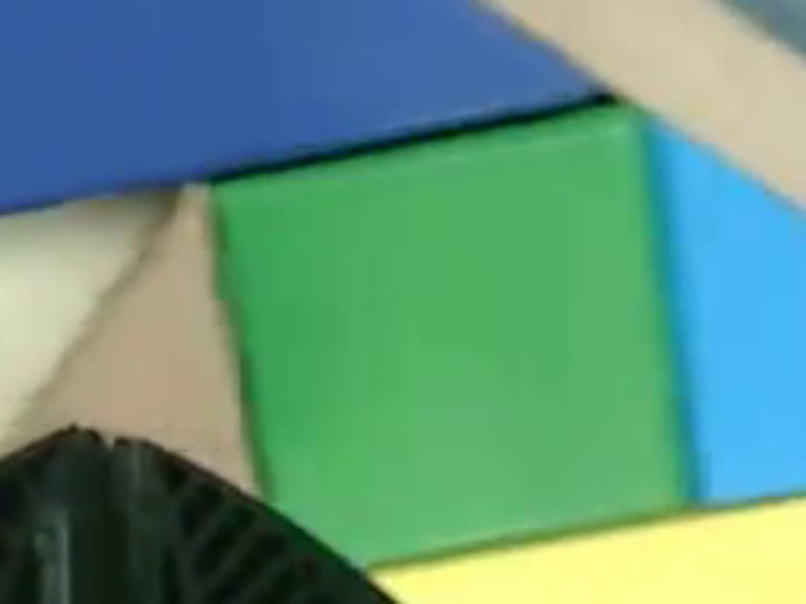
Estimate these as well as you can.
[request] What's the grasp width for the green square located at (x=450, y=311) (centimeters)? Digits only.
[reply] 3
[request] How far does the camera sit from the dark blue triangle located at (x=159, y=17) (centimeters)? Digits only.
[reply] 11
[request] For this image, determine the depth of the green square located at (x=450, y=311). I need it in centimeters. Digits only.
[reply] 12
